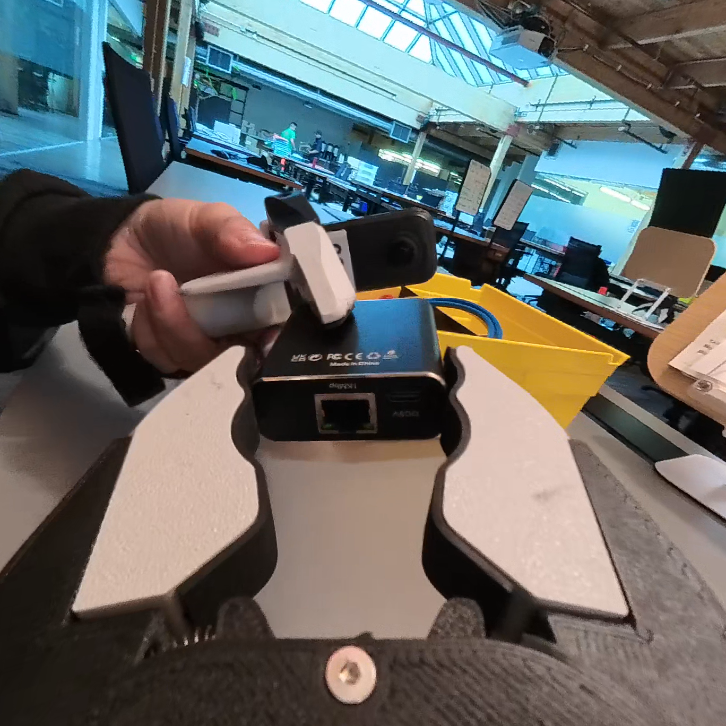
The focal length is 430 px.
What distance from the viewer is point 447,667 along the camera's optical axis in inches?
1.95

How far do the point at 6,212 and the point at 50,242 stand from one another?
2.9cm

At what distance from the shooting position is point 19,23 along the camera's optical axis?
4.374 meters

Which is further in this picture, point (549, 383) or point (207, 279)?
point (549, 383)

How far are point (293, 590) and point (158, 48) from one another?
5.473 metres

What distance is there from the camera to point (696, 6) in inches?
179.40

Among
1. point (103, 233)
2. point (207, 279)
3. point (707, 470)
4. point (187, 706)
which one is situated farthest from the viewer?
point (707, 470)

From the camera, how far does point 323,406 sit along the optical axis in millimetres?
111

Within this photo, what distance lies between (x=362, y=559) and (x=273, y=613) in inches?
2.29

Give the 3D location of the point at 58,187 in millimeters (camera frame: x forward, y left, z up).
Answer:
(251, 180, 102)

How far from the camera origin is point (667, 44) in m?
5.257

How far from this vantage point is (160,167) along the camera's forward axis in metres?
1.338

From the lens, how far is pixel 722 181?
1.612 metres

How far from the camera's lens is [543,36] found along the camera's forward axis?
4.614 meters

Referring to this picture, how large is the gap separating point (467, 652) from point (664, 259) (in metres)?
2.243

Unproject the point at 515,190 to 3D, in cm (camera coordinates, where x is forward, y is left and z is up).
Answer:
(310.6, -107.1, 120.5)

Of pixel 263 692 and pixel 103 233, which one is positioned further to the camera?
pixel 103 233

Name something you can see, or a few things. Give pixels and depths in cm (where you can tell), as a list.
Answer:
- blue cord (491, 320)
- switch (353, 342): 12.3 cm
- yellow bin (530, 347): 34.5 cm
- wooden document stand (673, 348): 44.9 cm
